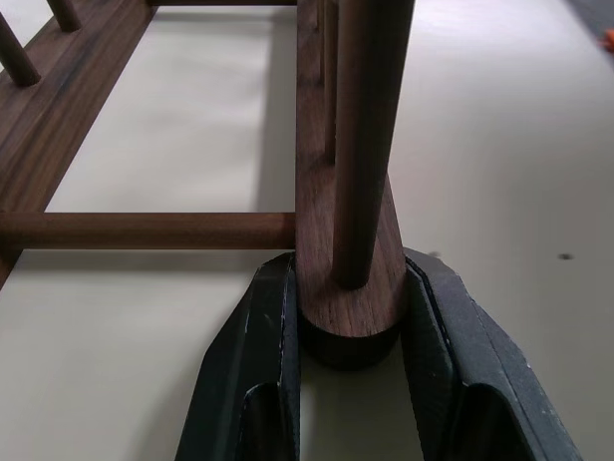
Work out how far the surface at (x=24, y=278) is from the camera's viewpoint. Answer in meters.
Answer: 0.114 m
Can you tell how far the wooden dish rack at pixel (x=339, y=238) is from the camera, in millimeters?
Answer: 74 mm
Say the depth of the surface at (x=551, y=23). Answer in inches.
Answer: 9.0 in
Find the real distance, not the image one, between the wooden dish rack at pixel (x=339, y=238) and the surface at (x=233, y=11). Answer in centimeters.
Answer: 20.2 cm
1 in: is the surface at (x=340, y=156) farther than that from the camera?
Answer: yes
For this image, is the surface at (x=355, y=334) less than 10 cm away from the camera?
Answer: yes
